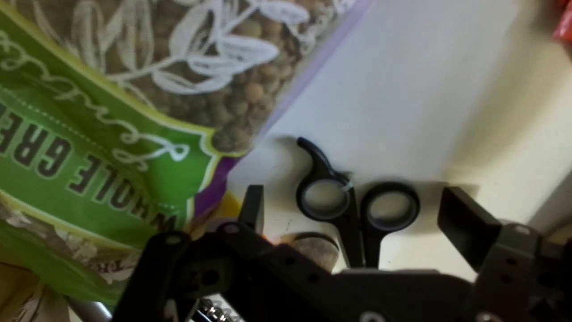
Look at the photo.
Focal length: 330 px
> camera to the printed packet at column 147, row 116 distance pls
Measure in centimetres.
8.9 cm
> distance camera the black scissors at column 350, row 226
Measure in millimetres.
168 mm
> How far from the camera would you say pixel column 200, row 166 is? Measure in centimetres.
10.9 cm
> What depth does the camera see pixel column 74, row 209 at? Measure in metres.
0.111 m
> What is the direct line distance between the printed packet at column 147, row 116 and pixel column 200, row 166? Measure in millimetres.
26 mm
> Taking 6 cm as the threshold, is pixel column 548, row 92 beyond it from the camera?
Yep
